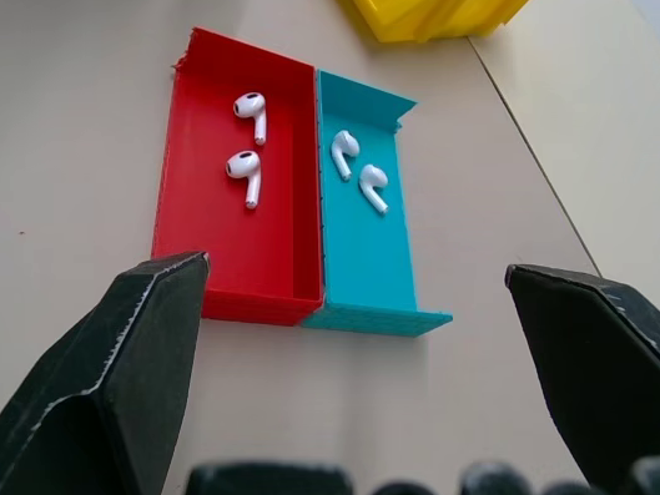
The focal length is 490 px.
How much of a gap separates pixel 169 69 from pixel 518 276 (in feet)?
0.82

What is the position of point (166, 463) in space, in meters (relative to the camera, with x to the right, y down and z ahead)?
(-0.025, 0.033, 0.075)

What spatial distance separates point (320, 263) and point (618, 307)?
171mm

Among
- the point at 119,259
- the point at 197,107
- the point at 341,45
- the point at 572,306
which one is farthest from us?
the point at 341,45

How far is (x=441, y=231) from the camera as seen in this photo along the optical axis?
0.32m

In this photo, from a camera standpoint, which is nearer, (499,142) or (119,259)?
(119,259)

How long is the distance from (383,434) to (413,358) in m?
0.04

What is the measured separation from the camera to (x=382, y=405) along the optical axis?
246mm

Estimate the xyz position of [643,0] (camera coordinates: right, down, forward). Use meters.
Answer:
(0.385, -0.304, 0.598)

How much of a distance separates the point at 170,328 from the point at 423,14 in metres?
0.35

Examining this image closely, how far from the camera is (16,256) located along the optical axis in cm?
20.6

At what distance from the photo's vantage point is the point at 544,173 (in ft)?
1.30

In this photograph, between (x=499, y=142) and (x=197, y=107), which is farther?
(x=499, y=142)

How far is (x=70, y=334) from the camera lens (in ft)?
0.21

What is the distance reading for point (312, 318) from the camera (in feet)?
0.78

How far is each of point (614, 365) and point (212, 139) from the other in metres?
0.24

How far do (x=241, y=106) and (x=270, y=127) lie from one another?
2.2 centimetres

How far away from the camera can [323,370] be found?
0.24m

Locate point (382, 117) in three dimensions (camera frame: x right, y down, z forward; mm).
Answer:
(35, -86, 325)

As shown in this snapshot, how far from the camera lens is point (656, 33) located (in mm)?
592

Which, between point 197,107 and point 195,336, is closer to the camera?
point 195,336

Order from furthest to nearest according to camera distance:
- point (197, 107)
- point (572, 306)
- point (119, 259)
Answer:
1. point (197, 107)
2. point (119, 259)
3. point (572, 306)

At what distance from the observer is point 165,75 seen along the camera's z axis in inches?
11.01
